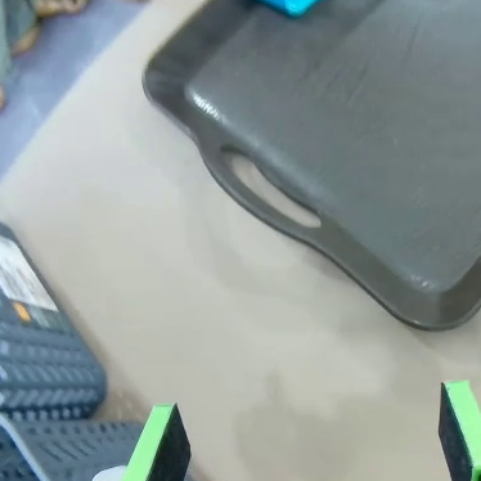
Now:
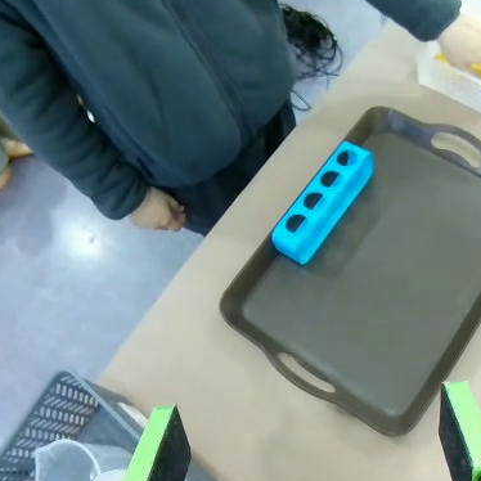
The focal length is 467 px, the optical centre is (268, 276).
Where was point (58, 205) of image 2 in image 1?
[82, 57]
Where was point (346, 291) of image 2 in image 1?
[364, 56]
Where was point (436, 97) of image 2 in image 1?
out of view
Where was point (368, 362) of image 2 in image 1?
[393, 179]
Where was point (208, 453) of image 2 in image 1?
[100, 323]
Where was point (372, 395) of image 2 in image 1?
[394, 244]
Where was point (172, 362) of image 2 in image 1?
[75, 173]
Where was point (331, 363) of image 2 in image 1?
[321, 175]
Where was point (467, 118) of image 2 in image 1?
out of view
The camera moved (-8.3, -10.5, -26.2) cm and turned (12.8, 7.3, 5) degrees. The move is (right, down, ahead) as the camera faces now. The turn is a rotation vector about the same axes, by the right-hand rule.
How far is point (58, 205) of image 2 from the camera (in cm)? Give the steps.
Match in image 1: (82, 57)
Lens distortion: too large to triangulate
Depth by eye ≈ 198.5 cm
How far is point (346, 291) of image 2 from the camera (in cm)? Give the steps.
Match in image 1: (364, 56)
Lens distortion: too large to triangulate
Depth by eye ≈ 58.8 cm
